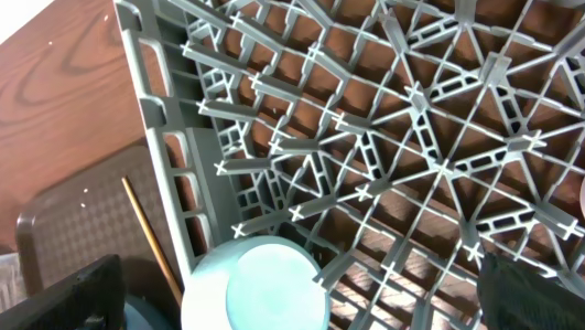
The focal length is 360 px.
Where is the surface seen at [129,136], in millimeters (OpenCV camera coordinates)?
(-202, -36, 449)

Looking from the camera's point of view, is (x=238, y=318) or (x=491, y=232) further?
(x=491, y=232)

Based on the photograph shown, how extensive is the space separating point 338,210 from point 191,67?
0.709ft

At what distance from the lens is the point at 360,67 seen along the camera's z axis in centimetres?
32.5

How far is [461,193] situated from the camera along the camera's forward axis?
29.1 centimetres

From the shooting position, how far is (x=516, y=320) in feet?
0.259

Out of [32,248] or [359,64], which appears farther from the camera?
[32,248]

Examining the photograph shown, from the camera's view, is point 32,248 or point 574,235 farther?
point 32,248

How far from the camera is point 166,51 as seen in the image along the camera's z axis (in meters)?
0.355

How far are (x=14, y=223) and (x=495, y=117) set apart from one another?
25.44 inches

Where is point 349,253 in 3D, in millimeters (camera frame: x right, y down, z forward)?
(51, 77, 316)

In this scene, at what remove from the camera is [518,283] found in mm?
77

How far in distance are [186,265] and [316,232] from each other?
0.117m

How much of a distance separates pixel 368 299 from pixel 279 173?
14.3 cm

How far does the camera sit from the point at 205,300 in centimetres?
26.2

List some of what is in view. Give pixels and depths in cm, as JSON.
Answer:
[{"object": "rack", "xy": [430, 121], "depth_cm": 29.7}]

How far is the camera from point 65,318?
0.243 ft

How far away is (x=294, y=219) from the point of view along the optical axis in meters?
0.261
